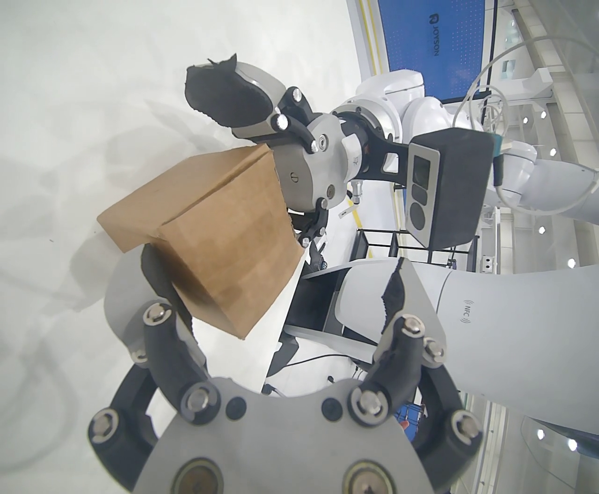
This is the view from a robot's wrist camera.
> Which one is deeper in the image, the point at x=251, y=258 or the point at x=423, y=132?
the point at x=423, y=132
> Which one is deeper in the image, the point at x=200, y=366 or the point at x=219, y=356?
the point at x=219, y=356
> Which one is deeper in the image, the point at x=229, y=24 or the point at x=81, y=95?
the point at x=229, y=24
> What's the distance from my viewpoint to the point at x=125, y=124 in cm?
13.3 cm
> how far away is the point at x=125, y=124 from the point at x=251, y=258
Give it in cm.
11.6 cm
